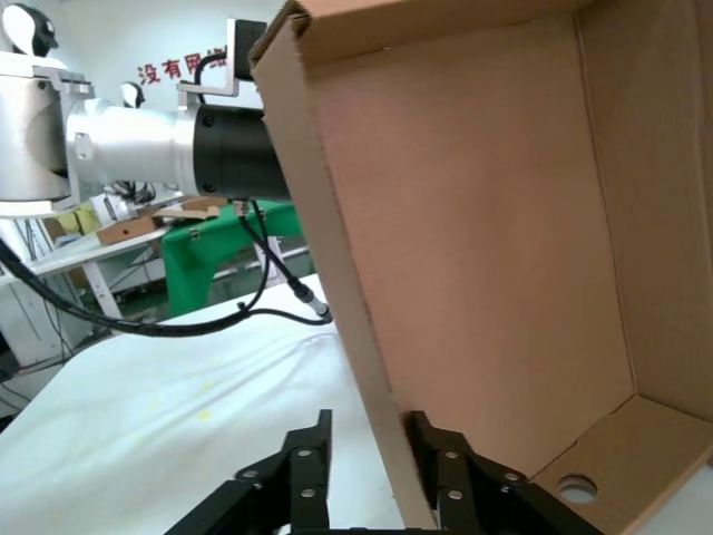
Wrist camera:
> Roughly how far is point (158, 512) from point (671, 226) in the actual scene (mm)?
363 millimeters
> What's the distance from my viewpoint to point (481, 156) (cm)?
20.6 centimeters
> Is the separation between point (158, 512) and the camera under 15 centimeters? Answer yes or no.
No
